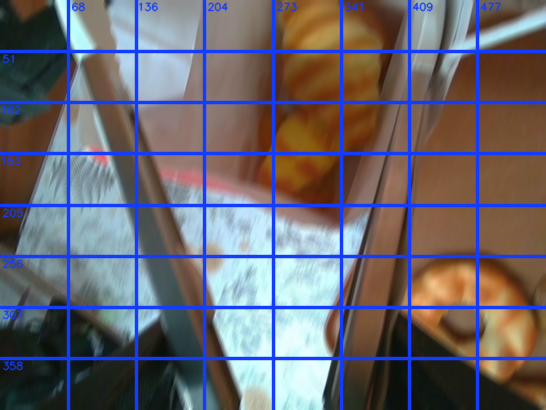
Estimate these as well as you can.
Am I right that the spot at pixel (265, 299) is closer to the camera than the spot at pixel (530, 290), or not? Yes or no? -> no
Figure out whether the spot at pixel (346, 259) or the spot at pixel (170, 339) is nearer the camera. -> spot at pixel (170, 339)
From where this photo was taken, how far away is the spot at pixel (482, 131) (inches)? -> 12.5
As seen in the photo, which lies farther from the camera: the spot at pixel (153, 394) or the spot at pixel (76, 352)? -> spot at pixel (76, 352)
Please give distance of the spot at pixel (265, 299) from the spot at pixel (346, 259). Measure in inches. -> 4.3
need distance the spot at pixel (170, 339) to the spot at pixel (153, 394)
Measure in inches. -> 0.7
